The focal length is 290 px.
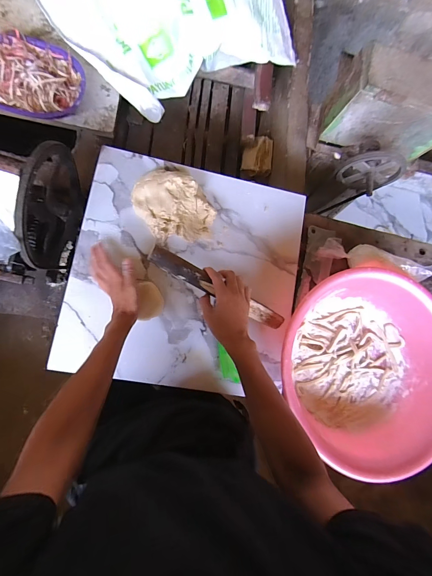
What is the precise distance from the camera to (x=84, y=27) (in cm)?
80.6

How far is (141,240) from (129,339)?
0.707ft

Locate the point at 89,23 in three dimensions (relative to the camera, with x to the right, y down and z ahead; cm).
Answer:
(-34.9, -73.2, 80.7)

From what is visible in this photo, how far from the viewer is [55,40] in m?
0.889

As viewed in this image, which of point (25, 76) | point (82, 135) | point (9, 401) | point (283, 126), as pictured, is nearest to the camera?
point (25, 76)

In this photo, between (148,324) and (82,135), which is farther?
(82,135)

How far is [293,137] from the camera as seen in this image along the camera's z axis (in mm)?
1002

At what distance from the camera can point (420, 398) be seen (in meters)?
0.677

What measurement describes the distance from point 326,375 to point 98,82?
3.452 feet

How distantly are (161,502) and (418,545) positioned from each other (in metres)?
0.246

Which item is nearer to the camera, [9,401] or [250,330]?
[250,330]

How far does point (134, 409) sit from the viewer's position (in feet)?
2.053

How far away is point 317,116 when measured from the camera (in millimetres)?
964

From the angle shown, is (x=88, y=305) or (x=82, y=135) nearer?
(x=88, y=305)

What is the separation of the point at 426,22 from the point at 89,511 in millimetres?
2015

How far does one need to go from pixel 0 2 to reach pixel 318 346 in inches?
52.70

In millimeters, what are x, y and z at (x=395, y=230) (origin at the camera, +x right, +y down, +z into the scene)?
(1105, -354, 1797)

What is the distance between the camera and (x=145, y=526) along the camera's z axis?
0.246 m

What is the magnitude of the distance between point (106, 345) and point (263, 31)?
101.1cm

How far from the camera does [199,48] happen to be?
33.18 inches

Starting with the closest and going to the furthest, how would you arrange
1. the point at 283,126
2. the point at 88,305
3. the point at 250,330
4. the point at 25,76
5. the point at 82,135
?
the point at 88,305, the point at 250,330, the point at 25,76, the point at 82,135, the point at 283,126

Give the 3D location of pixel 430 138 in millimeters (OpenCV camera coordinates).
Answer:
(655, -458, 893)

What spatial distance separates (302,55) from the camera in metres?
1.066
